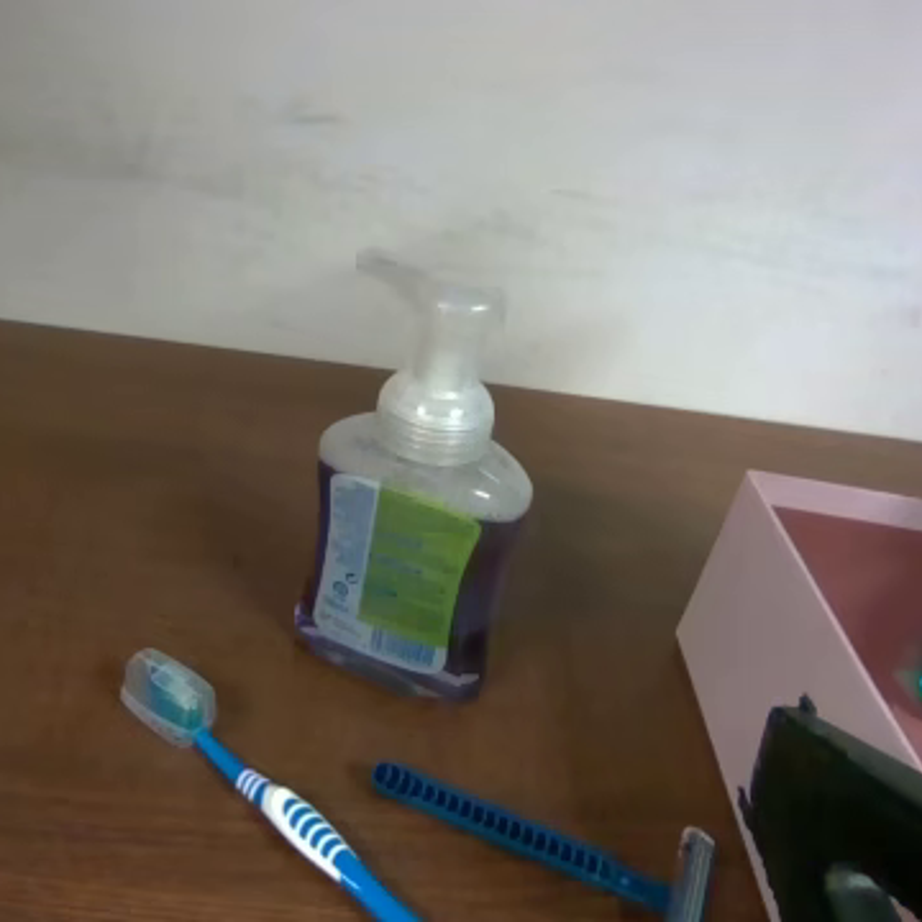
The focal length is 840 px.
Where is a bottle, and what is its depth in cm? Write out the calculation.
Position in the image: (426, 490)
Opposite edges: (322, 458), (530, 503)
Size in pixels = √((530 - 322)² + (503 - 458)²) = 213 px
Real size ≈ 7.6 cm
Distance = focal length · real size / size in pixels = 840 · 7.6 / 213 = 30.0 cm
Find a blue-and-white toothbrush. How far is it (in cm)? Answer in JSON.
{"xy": [165, 690], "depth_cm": 30.1}
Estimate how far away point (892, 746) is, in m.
0.218
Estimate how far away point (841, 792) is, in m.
0.079
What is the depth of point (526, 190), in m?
0.566
